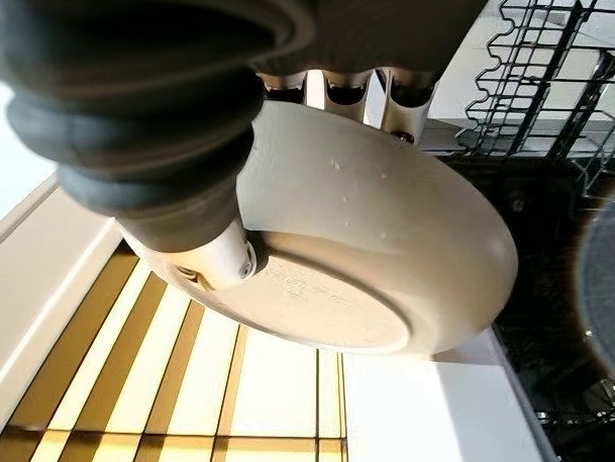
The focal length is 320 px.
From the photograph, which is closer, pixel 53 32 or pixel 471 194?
pixel 53 32

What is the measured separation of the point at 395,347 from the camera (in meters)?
0.167

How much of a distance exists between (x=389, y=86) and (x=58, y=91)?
99mm

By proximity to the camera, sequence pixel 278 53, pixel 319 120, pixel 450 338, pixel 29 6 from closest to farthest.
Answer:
pixel 29 6, pixel 278 53, pixel 319 120, pixel 450 338

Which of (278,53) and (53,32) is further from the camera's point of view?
(278,53)

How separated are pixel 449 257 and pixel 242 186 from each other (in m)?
0.075

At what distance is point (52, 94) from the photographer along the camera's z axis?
0.127ft

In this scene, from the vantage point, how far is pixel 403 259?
112mm

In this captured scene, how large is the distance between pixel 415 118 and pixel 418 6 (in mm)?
58

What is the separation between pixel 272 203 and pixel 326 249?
0.079ft

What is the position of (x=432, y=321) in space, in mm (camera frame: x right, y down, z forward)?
(52, 38, 134)

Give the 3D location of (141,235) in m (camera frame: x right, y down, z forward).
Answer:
(-0.036, 0.001, 0.069)

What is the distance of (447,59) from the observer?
86mm

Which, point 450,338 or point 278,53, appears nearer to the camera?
point 278,53

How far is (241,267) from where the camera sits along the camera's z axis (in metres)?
0.098

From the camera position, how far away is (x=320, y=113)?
10.3cm

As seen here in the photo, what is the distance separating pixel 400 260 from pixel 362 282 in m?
0.016

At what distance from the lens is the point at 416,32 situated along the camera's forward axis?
0.242 feet

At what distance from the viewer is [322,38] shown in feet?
0.222

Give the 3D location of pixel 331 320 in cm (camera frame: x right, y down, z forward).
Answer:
(1.2, 4.6, 16.2)

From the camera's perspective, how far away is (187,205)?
6.0 centimetres

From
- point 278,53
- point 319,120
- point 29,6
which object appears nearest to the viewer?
point 29,6

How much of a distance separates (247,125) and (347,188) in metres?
0.050
